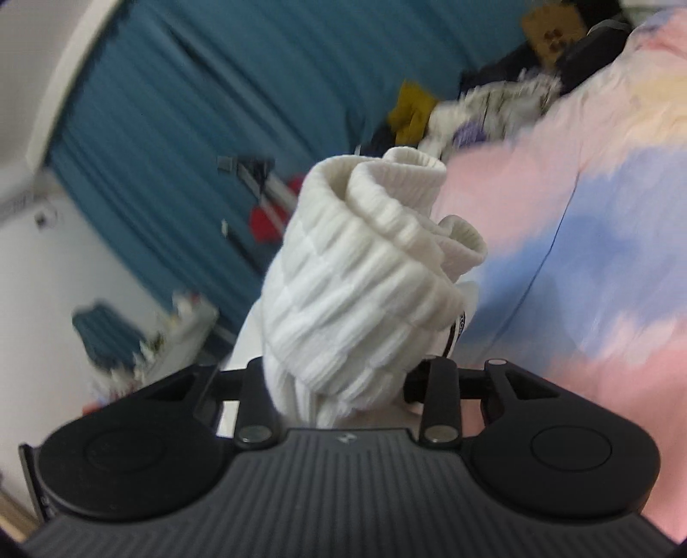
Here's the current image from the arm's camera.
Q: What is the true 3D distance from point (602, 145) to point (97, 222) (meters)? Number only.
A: 2.59
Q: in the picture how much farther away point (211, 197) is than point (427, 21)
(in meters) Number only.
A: 0.48
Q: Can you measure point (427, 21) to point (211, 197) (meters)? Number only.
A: 1.50
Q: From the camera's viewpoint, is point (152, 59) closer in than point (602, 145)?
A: No.
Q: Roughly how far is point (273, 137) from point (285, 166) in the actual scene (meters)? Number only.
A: 0.17
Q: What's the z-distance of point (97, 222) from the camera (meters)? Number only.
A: 1.74
